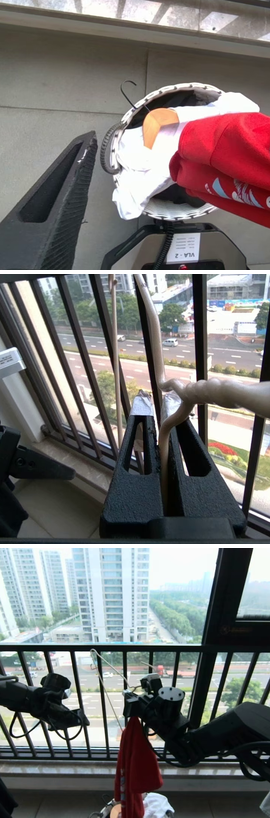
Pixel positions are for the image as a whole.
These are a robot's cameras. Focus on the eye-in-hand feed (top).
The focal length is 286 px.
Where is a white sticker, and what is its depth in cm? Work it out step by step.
Pixel: (183, 248)
Edges: (169, 248), (199, 248)
Size in the image = 199 − 169 = 30 px
Physical size ≈ 9.7 cm
Distance = focal length × physical size / size in the image = 286 × 9.7 / 30 = 92.5 cm
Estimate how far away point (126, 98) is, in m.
1.068
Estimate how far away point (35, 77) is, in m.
0.995
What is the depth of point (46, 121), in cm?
102.1
